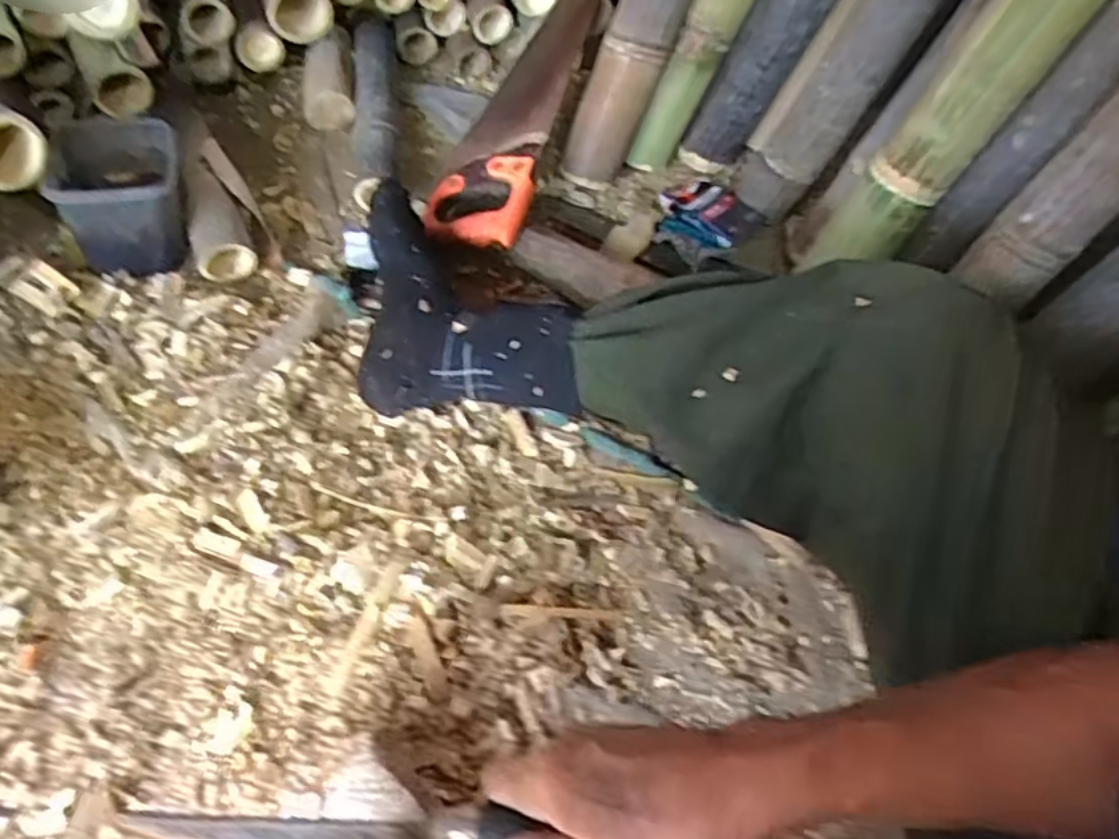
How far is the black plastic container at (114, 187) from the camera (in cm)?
78.7
